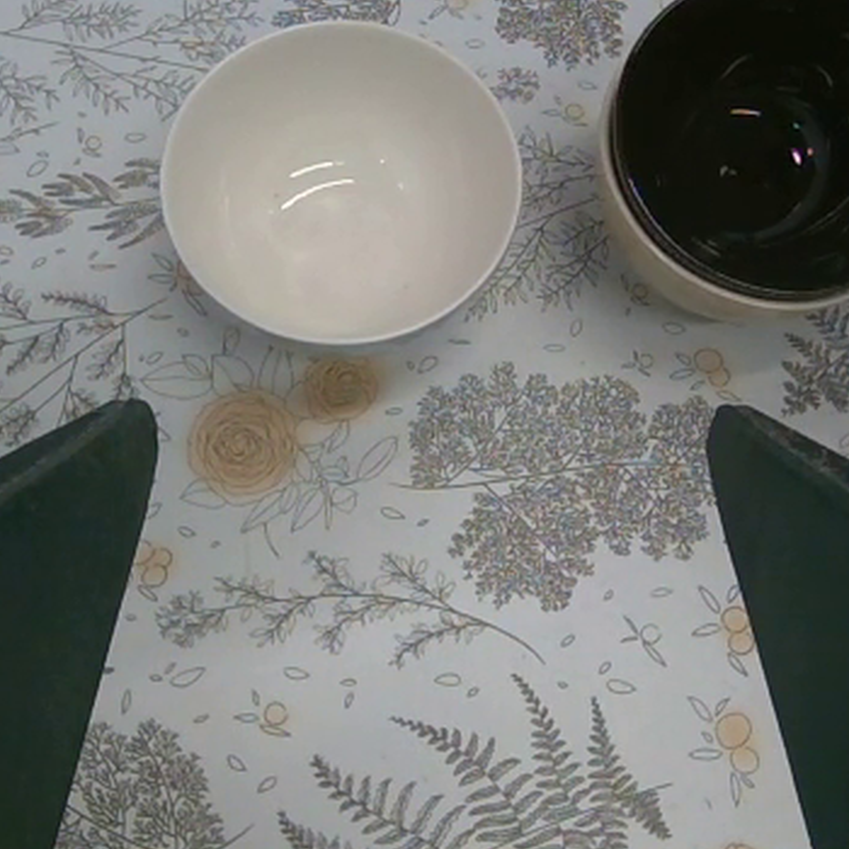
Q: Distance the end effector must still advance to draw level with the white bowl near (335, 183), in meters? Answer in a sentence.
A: In the gripper's forward direction, the gap from the tips to the white bowl near (335, 183) measures 0.185 m.
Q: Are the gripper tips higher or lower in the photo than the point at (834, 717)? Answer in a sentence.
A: In the photo, the gripper tips appear higher than the point at (834, 717).
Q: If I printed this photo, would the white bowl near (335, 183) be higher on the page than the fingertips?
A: Yes.
